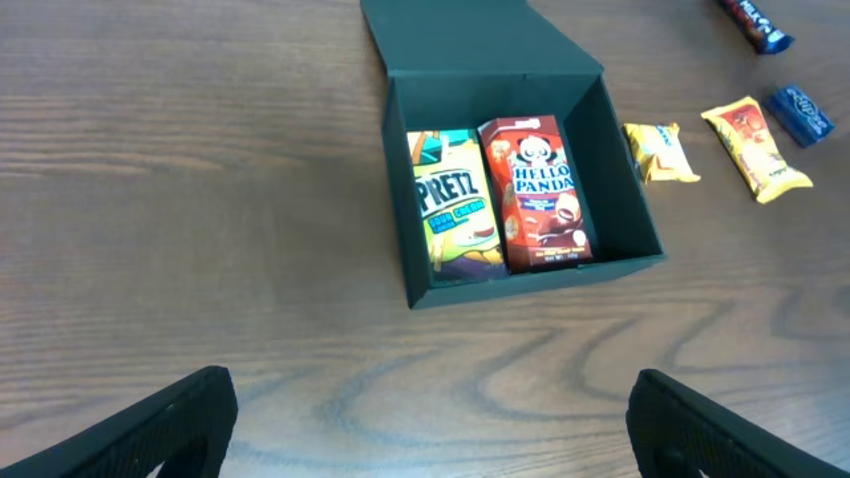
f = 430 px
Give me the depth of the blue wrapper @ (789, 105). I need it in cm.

~51.6 cm

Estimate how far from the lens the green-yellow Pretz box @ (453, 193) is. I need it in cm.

~37.7 cm

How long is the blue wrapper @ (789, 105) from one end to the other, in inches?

~2.9 in

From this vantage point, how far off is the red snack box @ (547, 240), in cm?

~36.2 cm

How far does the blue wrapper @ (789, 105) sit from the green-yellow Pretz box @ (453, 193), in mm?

~454 mm

